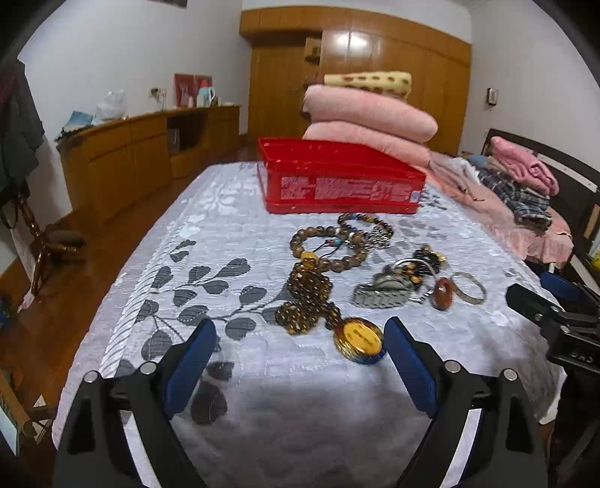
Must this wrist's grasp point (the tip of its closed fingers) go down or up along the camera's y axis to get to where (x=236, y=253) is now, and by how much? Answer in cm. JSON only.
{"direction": "up", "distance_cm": 3.7}

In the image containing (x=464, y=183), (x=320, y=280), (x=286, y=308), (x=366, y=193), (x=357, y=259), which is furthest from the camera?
(x=464, y=183)

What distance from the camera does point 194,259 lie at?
201 millimetres

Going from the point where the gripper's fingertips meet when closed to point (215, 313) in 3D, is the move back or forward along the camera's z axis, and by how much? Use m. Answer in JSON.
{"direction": "forward", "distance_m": 0.024}

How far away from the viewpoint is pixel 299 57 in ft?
8.920

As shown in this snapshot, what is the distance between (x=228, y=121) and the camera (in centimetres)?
225.2

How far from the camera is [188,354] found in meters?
0.079

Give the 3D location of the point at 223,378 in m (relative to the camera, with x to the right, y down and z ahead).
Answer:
(-0.045, 0.071, 0.115)

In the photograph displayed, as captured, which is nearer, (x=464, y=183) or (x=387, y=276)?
(x=387, y=276)

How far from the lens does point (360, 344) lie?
0.446ft

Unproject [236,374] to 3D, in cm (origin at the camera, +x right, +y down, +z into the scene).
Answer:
(-3.7, 6.9, 11.9)

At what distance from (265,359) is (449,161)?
55.57 inches

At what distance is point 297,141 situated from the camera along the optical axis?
1.451 ft

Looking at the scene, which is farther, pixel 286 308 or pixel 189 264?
pixel 189 264

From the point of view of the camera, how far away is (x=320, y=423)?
99mm

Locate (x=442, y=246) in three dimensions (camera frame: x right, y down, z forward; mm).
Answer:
(188, -13, 264)

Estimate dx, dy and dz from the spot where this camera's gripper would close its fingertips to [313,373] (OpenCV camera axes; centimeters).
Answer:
(0.8, 3.5, -0.6)

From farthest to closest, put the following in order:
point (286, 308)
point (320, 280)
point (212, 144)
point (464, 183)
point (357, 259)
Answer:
point (212, 144), point (464, 183), point (357, 259), point (320, 280), point (286, 308)

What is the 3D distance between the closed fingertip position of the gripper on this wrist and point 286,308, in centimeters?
2.9

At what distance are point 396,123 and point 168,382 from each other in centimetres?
113.2

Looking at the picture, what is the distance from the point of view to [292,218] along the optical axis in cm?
28.3

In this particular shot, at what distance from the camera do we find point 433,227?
305mm

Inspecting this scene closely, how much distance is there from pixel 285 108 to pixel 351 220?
3.872 metres

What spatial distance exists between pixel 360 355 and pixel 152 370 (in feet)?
0.377

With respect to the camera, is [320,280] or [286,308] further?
[320,280]

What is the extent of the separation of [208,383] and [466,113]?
4020 mm

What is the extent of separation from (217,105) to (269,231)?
2.494m
